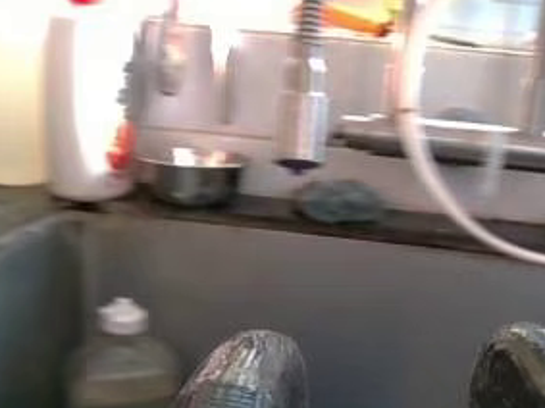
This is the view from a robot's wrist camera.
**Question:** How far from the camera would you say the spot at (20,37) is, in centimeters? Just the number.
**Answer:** 59.0

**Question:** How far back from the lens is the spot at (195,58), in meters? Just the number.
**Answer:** 0.620

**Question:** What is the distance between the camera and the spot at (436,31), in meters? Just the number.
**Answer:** 0.593

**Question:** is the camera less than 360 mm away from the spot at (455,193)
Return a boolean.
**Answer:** False

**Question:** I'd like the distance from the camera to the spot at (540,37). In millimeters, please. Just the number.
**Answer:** 535

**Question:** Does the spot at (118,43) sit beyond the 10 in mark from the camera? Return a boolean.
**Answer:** True

